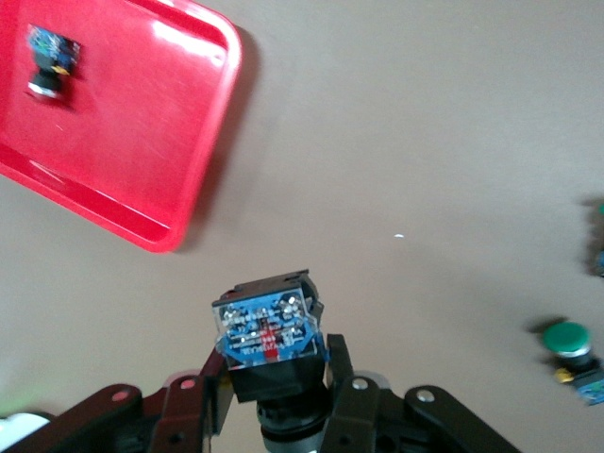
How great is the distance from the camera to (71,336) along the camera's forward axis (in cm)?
52.8

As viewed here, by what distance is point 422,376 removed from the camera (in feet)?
1.390

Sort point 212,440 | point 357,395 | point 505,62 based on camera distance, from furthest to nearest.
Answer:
point 212,440 → point 505,62 → point 357,395

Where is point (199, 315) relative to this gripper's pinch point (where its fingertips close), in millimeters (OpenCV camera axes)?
(-125, 47, 305)

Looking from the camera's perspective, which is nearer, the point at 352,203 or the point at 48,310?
the point at 352,203

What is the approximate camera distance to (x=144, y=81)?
404mm

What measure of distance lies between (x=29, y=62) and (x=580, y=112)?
589mm

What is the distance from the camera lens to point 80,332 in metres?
0.522

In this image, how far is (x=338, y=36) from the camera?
351 mm

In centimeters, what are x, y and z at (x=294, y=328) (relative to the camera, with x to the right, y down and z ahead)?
(-0.3, 3.4, 12.6)

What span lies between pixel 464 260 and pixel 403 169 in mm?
115

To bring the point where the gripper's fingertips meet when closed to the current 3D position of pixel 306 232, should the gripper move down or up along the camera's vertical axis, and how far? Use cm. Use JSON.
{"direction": "up", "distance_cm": 6.0}

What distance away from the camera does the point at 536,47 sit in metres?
0.319

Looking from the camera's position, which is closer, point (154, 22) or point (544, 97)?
point (544, 97)

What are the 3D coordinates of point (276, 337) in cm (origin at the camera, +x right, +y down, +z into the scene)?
(-1.0, 3.7, 12.6)

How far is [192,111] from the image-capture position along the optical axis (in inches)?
15.74

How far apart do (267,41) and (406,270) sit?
0.909 feet

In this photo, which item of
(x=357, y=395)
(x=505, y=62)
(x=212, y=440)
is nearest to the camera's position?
(x=357, y=395)

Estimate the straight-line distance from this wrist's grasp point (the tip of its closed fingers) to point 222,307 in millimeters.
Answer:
53

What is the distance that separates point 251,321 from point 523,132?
330 mm

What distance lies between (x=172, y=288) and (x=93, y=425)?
1.281 ft

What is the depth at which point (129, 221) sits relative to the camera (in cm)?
43.5

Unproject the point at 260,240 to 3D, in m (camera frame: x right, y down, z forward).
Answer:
(-0.052, 0.011, 0.423)

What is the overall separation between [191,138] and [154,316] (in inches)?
9.55

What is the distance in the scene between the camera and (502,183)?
0.353 meters

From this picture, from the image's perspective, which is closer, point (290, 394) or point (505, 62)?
point (290, 394)

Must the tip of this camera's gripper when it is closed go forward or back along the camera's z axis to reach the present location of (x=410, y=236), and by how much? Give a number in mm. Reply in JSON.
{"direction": "forward", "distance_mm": 221}
